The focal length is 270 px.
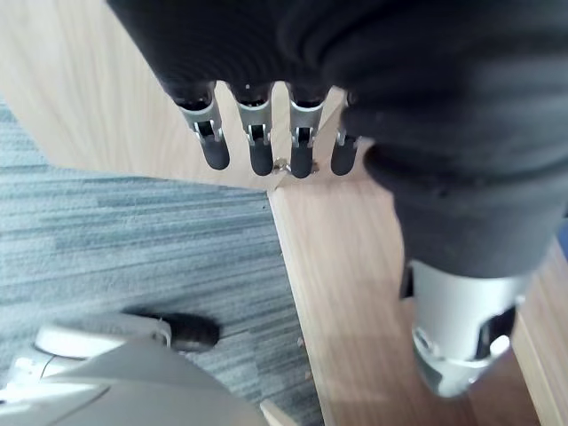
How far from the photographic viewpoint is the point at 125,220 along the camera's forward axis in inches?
21.45

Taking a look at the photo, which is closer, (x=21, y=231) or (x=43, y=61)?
(x=43, y=61)

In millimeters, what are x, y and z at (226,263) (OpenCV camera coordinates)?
(-145, 91, 594)

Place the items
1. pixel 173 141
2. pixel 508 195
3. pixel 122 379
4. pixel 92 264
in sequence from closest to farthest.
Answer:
pixel 508 195, pixel 122 379, pixel 173 141, pixel 92 264

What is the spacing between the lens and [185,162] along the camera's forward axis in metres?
0.50

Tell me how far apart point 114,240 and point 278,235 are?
1.113ft

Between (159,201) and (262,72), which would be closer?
(262,72)

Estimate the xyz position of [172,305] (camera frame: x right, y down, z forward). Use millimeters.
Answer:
(-233, 164, 527)

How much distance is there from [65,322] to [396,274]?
2.201 ft

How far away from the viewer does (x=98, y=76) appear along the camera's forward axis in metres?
0.31

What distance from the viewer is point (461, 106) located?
41 millimetres

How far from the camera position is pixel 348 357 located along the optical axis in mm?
560

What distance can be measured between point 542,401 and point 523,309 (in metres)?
0.07

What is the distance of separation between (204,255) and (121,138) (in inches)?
10.56

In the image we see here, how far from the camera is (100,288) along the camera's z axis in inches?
19.39

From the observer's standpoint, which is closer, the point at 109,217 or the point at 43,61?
the point at 43,61

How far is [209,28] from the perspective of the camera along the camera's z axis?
59mm

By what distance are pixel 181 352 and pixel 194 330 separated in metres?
0.05

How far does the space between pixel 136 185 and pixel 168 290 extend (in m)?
0.23

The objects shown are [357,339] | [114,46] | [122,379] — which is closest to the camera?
[122,379]

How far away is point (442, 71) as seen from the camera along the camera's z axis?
1.63 inches

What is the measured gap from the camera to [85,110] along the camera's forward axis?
0.36 metres

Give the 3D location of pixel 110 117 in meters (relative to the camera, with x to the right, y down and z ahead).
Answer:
(-0.253, -0.144, 0.376)
